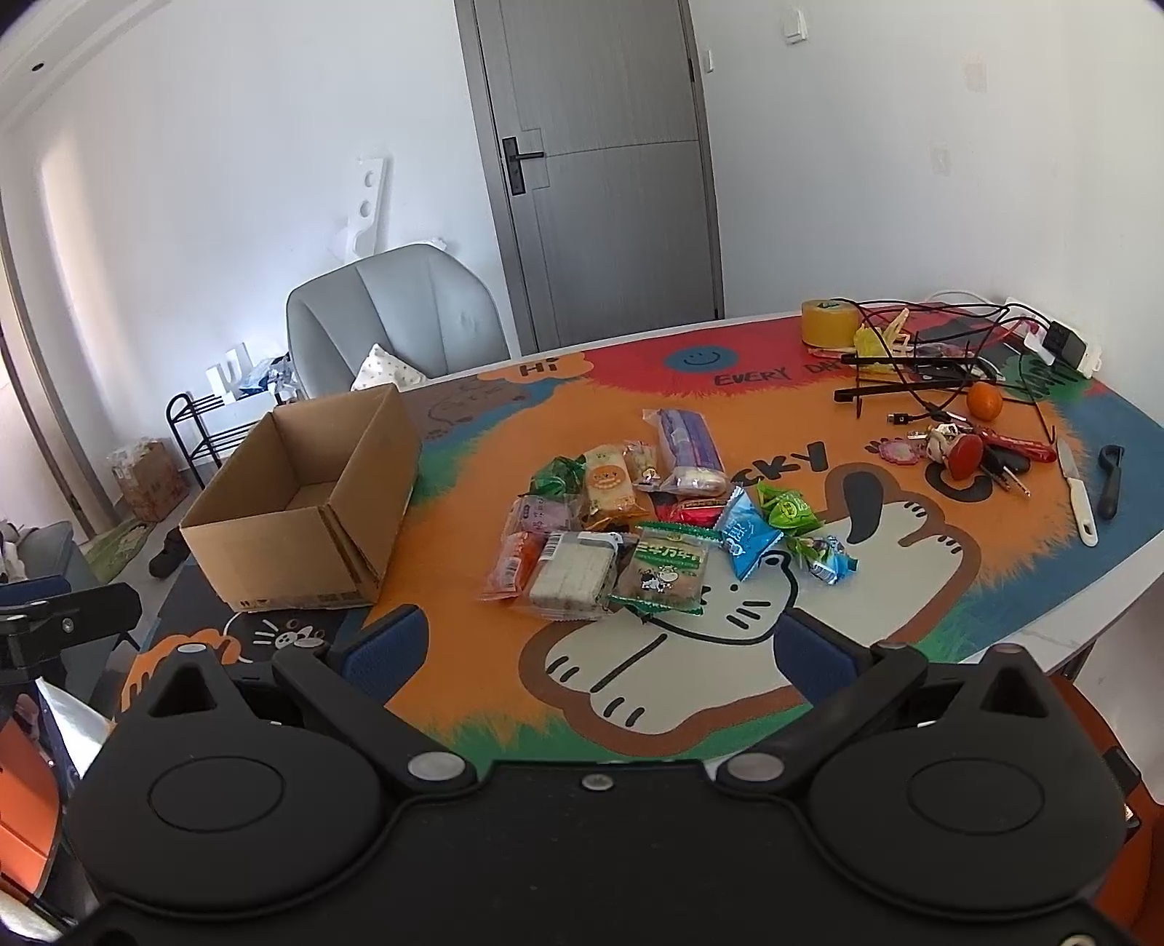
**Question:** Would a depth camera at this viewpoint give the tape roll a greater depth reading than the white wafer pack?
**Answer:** yes

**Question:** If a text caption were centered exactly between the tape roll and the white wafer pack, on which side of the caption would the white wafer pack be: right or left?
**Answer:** left

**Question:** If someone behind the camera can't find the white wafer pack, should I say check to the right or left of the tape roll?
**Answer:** left

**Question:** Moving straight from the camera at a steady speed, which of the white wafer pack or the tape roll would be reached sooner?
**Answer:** the white wafer pack

